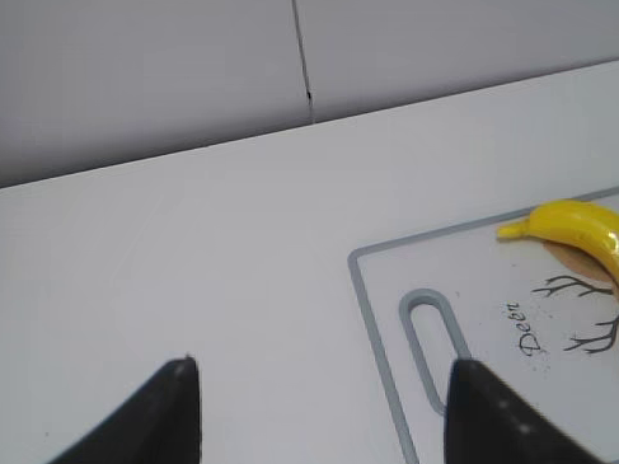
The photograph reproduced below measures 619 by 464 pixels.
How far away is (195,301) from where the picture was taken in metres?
0.542

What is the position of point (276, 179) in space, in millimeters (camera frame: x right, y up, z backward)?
(-33, 52, -628)

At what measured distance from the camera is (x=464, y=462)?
105mm

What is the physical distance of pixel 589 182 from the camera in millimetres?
558

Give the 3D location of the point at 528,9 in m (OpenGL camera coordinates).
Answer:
(0.220, 0.223, -0.635)

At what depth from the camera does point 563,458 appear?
0.272 ft

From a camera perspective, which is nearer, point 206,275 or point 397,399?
point 397,399

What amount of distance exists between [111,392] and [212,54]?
34.2cm

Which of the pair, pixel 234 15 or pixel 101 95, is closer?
pixel 234 15

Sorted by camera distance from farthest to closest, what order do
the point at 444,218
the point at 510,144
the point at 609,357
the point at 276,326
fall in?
1. the point at 510,144
2. the point at 444,218
3. the point at 276,326
4. the point at 609,357

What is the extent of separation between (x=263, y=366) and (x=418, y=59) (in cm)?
36.9

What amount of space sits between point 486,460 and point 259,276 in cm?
45.8

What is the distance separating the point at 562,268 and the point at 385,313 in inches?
5.66

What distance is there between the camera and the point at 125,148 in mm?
700

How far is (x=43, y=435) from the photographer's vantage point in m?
0.480

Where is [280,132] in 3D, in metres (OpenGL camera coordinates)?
(-0.032, 0.107, -0.677)

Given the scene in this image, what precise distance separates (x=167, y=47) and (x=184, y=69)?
28 millimetres

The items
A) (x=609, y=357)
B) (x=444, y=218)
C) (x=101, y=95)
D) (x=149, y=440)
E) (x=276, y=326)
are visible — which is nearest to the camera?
(x=149, y=440)

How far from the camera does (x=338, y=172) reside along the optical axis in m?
0.620

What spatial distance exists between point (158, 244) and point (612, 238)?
39.1 cm

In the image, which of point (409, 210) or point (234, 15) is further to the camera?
point (234, 15)

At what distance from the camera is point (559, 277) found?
1.610 feet

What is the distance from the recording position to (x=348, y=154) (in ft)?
2.087
